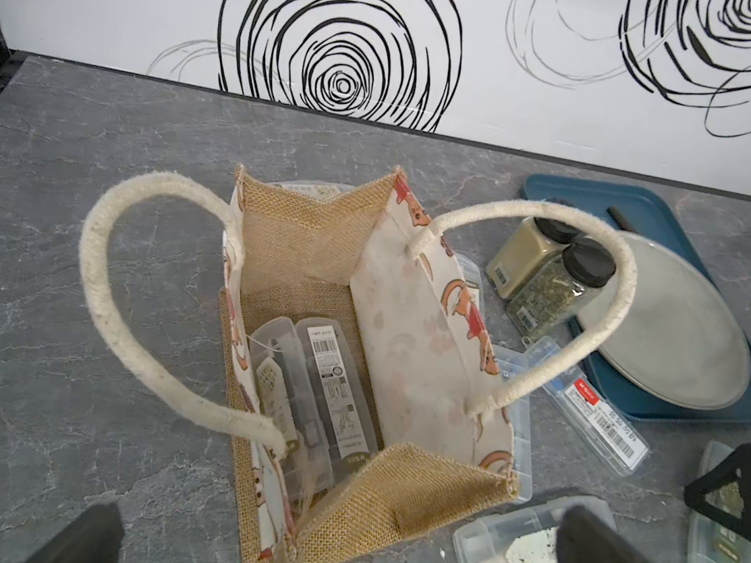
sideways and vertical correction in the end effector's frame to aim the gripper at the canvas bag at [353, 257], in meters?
Go 0.013 m right and 0.084 m down.

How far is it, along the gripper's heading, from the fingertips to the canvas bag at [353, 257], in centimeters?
Close to 28.9 cm.

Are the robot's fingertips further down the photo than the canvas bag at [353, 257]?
Yes.

